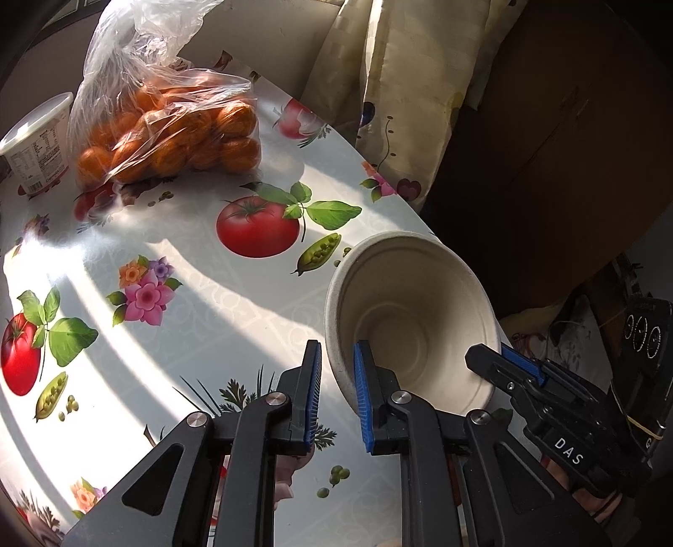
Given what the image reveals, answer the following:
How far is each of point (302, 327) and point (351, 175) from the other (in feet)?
0.539

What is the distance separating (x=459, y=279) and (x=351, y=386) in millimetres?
114

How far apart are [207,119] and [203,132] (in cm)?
1.3

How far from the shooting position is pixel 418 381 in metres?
0.172

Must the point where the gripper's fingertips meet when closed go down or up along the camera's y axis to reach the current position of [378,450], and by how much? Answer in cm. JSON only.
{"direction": "down", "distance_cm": 1.7}

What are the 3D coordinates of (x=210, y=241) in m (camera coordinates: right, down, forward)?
(-0.095, -0.031, 0.180)

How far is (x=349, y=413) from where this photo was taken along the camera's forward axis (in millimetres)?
151

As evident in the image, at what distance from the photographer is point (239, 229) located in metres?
0.193

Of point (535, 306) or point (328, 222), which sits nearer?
point (328, 222)

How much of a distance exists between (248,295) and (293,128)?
8.36 inches

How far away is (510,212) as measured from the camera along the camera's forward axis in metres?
0.653

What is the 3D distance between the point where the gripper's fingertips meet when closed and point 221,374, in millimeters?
72

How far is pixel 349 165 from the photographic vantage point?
24.9cm

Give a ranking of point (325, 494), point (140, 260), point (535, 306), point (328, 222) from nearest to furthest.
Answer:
point (325, 494) → point (140, 260) → point (328, 222) → point (535, 306)

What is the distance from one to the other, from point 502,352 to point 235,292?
0.640 ft

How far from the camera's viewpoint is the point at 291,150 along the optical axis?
258mm

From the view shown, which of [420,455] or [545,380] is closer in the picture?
[420,455]

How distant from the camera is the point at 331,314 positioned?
0.120 metres

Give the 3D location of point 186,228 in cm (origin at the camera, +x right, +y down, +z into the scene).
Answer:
(-11.7, -4.3, 17.8)

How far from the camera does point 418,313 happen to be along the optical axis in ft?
0.613

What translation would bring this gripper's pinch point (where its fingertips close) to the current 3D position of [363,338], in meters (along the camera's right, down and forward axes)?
(0.020, 0.003, 0.038)

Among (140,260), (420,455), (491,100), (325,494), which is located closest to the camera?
(420,455)

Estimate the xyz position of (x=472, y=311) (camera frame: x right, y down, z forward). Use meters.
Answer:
(0.100, 0.021, 0.169)

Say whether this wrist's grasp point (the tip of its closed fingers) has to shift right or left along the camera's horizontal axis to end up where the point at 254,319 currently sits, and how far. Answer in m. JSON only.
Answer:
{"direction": "left", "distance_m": 0.052}

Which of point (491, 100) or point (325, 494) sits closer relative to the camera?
point (325, 494)

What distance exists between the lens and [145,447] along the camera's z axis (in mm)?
97

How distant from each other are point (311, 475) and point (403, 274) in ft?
0.476
